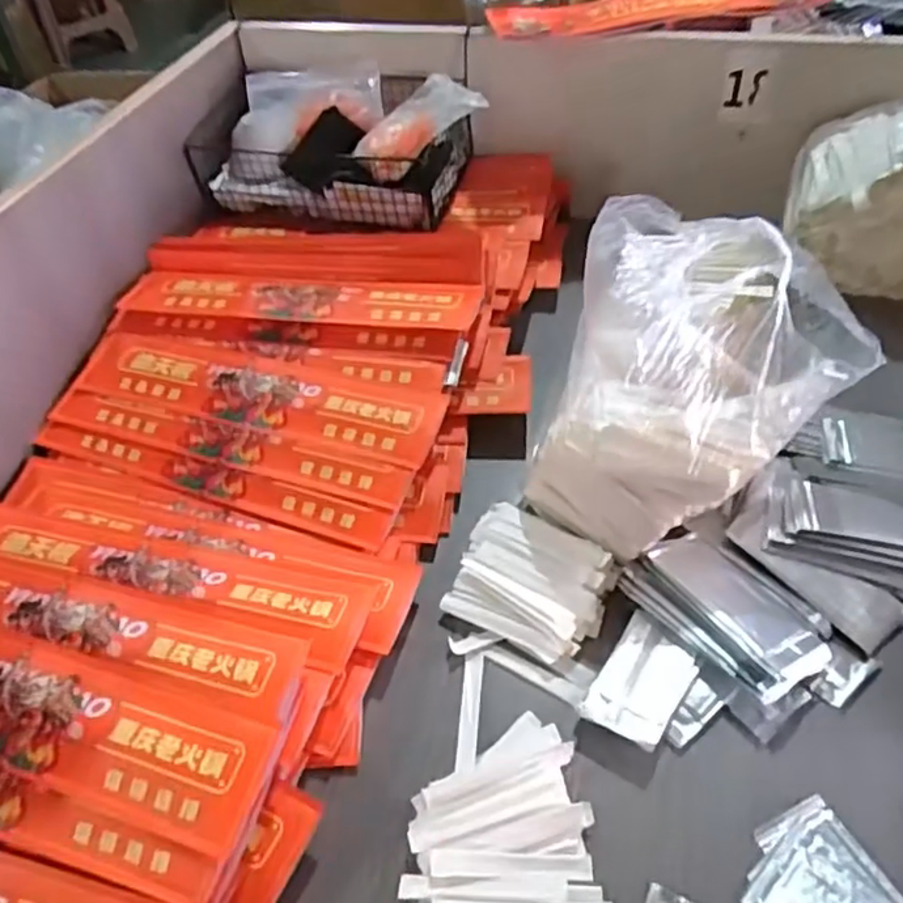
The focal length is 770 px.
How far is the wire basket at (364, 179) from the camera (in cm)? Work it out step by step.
Edge pixels: (233, 130), (469, 154)
True span ≈ 25.5 cm
Span in the image = sqrt((469 - 233)^2 + (154 - 130)^2) = 237 px
Distance from the camera = focal length * true span / span in the image = 770 * 25.5 / 237 = 82.8 cm
